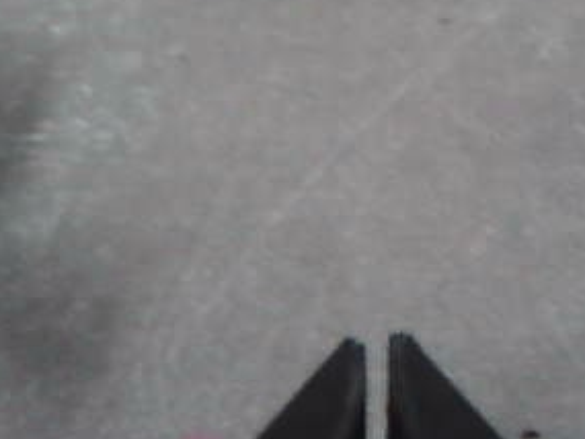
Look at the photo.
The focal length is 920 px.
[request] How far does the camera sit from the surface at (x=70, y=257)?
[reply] About 32.2 cm.
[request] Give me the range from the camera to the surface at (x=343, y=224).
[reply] About 32.7 cm.
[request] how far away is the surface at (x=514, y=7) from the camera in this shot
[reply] About 44.9 cm.
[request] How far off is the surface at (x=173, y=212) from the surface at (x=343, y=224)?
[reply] About 6.2 cm.
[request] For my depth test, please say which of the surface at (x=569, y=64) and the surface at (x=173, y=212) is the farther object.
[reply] The surface at (x=569, y=64).
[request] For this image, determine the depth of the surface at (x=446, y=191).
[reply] About 33.8 cm.
